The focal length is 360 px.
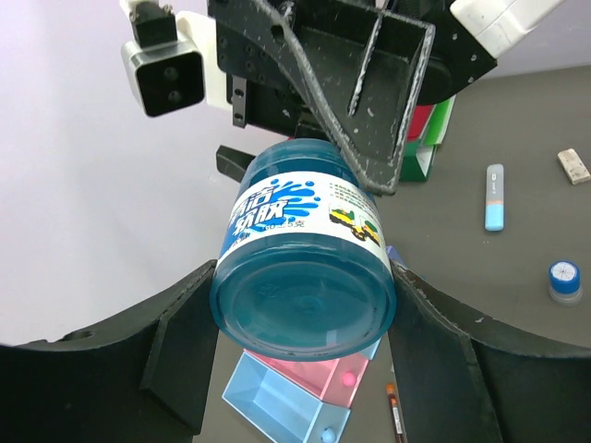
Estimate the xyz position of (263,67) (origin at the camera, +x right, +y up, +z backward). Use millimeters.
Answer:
(-20, 82, -192)

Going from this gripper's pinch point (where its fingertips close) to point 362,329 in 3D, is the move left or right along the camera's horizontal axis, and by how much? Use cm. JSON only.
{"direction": "right", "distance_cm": 2.0}

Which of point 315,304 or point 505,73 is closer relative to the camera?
point 315,304

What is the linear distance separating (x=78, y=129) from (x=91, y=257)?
0.646 feet

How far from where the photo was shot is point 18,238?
1.619ft

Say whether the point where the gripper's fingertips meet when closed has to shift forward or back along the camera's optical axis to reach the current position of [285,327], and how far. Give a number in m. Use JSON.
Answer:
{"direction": "back", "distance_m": 0.027}

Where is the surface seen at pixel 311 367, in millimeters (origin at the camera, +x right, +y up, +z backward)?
(17, -223, -549)

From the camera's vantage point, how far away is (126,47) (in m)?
0.201

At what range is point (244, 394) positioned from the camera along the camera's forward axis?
560 millimetres

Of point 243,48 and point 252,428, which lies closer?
point 243,48

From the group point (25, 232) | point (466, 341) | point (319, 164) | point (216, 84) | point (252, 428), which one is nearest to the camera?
point (466, 341)

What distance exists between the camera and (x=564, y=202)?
477 mm

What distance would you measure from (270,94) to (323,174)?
115mm

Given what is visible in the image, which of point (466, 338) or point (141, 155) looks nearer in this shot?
point (466, 338)

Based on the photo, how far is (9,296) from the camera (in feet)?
1.626

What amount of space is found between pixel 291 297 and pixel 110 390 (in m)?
0.060

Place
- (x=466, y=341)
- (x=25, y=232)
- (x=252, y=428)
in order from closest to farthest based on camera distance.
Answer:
(x=466, y=341), (x=25, y=232), (x=252, y=428)

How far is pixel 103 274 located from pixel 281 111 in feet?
1.619

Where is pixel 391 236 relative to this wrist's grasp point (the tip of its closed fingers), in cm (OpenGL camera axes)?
(15.0, -0.6, -45.5)

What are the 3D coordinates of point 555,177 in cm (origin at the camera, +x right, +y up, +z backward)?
(35.8, 6.2, -50.1)

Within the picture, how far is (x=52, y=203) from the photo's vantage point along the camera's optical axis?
0.517m

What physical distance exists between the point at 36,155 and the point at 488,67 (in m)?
0.554

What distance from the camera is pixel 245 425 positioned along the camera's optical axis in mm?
570

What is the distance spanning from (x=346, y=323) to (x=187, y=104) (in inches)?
7.35

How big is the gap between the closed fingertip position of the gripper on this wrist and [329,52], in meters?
0.092

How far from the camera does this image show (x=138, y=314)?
90 millimetres

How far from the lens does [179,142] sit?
2.113ft
